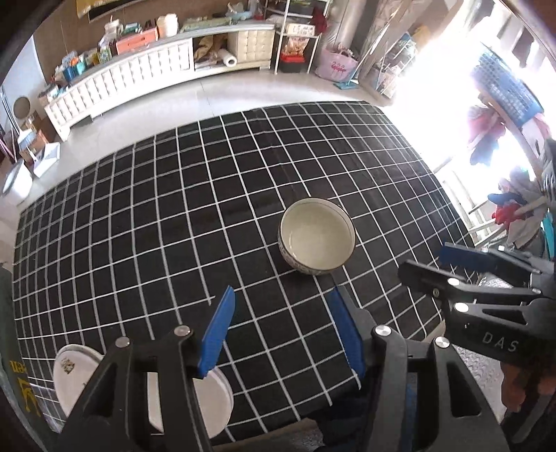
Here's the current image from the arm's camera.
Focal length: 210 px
**Question:** Say which is more distant from the camera: the long white cabinet at (139, 77) or the cream bowl at (317, 236).
**Answer:** The long white cabinet.

**Question:** the cream bowl at (317, 236), width
**Answer:** 0.104 meters.

**Question:** What's the range from the camera to the black grid tablecloth at (174, 209)?
**Answer:** 0.313 meters.

